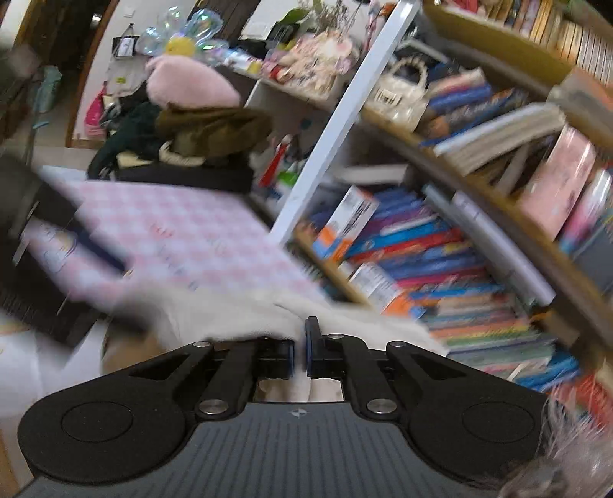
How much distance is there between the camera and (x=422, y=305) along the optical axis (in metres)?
0.48

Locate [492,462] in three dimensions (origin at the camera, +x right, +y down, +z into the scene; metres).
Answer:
(0.035, 0.037, 0.032)

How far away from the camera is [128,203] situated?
44.8cm

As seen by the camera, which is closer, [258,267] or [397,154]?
[258,267]

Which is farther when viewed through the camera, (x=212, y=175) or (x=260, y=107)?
(x=260, y=107)

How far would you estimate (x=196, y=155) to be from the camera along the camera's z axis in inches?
22.75

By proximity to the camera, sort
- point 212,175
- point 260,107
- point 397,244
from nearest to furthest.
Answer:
point 397,244 → point 212,175 → point 260,107

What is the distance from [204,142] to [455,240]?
0.54 m

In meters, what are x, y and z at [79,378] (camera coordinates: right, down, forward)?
(-0.204, 0.115, 0.189)

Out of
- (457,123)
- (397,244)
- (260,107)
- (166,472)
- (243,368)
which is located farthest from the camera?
(260,107)

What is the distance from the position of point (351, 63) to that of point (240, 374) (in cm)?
61.1

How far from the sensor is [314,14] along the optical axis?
61.6cm

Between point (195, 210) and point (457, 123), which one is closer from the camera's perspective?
point (457, 123)

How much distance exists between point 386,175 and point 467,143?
0.19m

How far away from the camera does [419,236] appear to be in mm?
488

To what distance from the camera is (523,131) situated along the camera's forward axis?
28.2 cm

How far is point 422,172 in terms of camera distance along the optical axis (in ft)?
1.62

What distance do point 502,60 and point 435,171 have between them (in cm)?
28.1

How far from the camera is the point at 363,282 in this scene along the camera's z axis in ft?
1.65

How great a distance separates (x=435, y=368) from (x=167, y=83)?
802 millimetres

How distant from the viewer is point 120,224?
396 mm

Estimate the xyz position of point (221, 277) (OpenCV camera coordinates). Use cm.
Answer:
(-11.7, 3.3, 42.1)

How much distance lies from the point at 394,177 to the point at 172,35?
0.80m
